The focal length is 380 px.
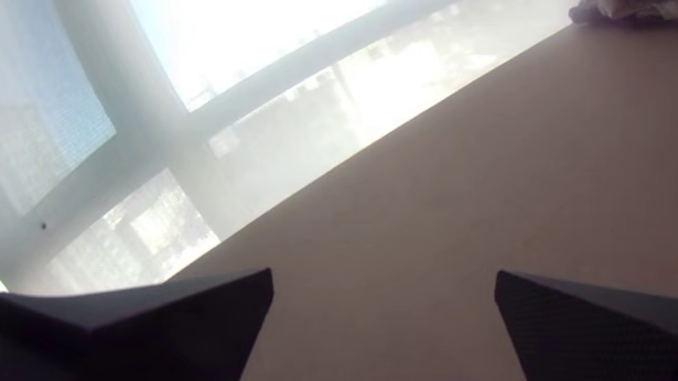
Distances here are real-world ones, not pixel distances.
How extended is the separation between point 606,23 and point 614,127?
1.364 ft

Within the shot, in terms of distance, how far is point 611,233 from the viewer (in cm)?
18.8

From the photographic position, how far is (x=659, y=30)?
0.375 metres

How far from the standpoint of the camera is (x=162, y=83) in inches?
23.75

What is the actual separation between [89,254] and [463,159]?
27.54 inches

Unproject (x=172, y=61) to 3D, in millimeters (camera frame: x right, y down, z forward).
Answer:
(-298, -224, 599)

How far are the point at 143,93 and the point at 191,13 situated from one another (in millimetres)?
161

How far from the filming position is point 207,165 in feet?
2.186

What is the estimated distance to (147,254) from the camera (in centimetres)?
67.0

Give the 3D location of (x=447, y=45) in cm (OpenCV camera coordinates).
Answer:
(22.3, -30.7, 73.9)

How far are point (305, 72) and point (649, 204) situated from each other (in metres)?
0.600

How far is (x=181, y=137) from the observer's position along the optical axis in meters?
0.639

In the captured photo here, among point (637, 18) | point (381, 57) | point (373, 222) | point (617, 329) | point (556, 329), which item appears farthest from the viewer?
point (381, 57)

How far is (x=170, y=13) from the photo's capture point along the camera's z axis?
0.572 meters

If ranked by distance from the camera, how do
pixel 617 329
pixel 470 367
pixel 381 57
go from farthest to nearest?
1. pixel 381 57
2. pixel 470 367
3. pixel 617 329

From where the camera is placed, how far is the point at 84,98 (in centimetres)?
56.3

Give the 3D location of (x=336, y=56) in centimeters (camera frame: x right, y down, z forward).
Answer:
(-0.8, -25.0, 68.3)

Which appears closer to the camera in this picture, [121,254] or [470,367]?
[470,367]

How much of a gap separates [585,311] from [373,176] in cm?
35.3

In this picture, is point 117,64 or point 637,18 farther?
point 117,64

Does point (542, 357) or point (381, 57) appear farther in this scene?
point (381, 57)

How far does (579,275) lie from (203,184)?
62.8 cm

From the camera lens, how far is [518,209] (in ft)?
0.828
